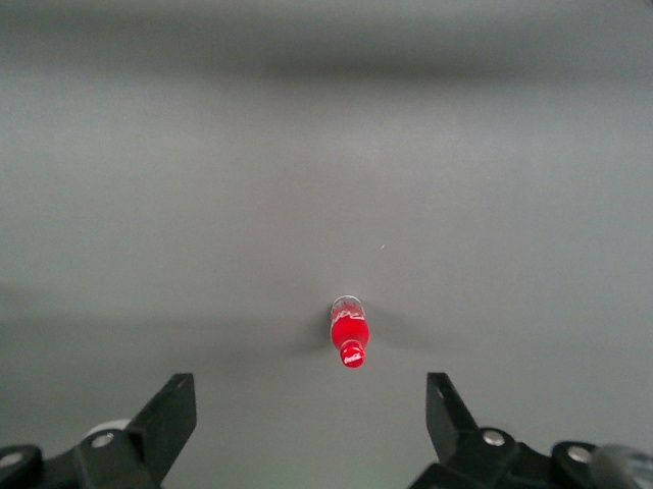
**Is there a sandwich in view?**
No

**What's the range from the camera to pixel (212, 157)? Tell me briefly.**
Looks like 606 millimeters.

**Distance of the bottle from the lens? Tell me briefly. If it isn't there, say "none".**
536 millimeters, roughly.

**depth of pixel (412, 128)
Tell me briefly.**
Roughly 601 millimeters.

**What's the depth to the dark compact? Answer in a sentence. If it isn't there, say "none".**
none

